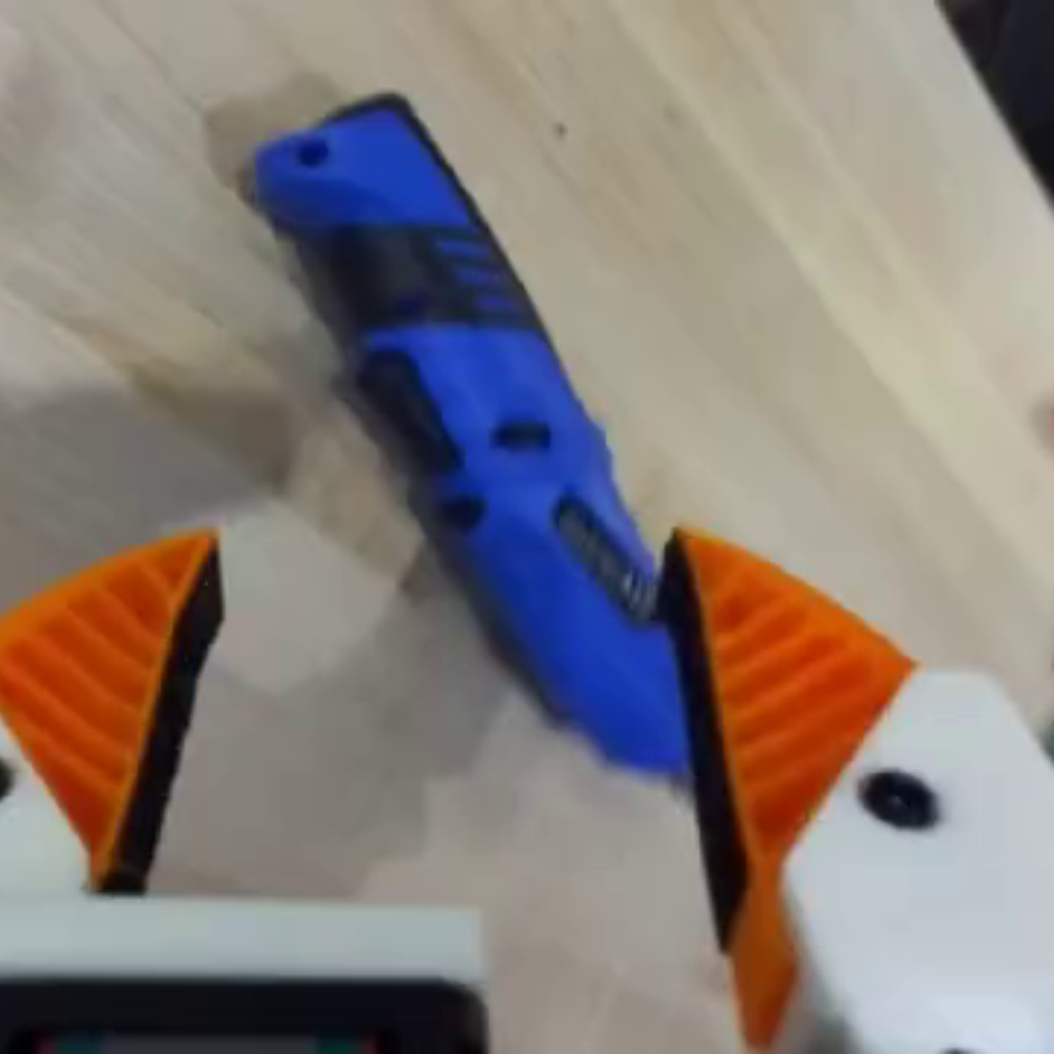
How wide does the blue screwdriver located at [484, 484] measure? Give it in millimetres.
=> 49 mm
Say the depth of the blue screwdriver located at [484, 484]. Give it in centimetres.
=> 26.3 cm
